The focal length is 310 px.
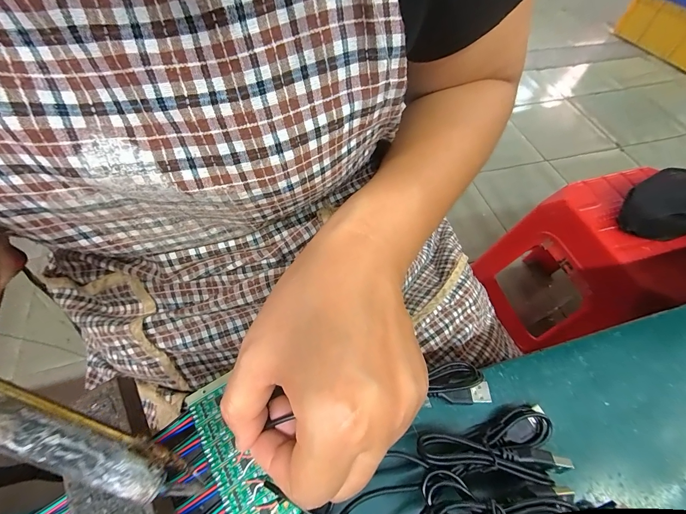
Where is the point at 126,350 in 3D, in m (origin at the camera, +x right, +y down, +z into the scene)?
(-0.152, 0.066, 0.217)

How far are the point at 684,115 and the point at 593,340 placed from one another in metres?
2.37

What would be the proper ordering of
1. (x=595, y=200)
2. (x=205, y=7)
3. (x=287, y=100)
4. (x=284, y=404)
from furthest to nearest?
(x=595, y=200)
(x=284, y=404)
(x=287, y=100)
(x=205, y=7)

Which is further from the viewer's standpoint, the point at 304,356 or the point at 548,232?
the point at 548,232

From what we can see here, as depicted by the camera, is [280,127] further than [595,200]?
No

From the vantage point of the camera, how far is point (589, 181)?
0.64 meters

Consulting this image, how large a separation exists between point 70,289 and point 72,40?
0.21 meters

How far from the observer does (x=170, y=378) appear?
230mm

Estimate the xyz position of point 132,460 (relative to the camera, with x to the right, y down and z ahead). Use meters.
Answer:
(-0.084, 0.080, 0.122)

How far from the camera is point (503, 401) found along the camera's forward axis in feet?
0.65

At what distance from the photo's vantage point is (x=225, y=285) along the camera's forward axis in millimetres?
215

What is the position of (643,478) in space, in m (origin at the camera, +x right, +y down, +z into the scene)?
(0.175, 0.129, 0.180)

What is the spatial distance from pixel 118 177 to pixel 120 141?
0.01m

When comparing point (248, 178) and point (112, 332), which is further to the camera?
point (112, 332)

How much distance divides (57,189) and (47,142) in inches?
0.96

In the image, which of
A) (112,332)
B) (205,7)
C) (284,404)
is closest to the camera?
(205,7)

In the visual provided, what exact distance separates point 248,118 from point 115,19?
47mm

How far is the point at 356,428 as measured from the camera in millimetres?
112

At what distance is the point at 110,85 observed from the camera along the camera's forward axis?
10.8cm

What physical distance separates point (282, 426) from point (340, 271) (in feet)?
0.29

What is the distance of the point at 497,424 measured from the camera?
18.5cm

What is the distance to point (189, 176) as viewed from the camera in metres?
0.12

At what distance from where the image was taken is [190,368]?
0.23 m
